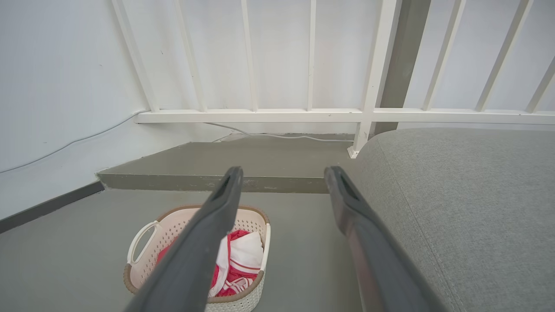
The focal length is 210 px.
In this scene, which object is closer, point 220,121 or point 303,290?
point 303,290

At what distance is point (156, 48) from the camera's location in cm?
78.4

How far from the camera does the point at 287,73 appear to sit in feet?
3.165

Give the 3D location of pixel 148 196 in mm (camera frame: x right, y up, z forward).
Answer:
(-509, -165, 816)

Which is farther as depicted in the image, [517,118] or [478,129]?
[517,118]

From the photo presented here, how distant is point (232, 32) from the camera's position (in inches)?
34.56

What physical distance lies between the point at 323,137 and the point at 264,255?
70.0 cm

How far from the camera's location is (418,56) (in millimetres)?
839

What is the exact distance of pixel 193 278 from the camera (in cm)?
6.3

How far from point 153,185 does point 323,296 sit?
72.1 cm

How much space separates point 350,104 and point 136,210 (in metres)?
0.997

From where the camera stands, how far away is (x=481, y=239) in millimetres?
232

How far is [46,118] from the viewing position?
0.656 m

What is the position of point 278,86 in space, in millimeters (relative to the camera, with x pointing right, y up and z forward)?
(-1, 318, 998)

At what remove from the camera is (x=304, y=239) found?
0.624 m

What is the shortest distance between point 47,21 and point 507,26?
57.12 inches

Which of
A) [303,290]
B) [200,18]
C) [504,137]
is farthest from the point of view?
[200,18]

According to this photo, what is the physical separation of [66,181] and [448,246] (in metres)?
1.129

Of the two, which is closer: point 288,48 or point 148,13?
point 148,13

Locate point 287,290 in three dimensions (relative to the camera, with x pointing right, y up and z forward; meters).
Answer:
(0.021, -0.331, 0.505)

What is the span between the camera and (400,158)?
0.388 metres

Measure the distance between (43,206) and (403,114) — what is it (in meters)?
1.366

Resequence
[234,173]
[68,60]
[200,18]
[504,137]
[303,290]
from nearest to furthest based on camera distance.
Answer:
[234,173] → [504,137] → [303,290] → [68,60] → [200,18]
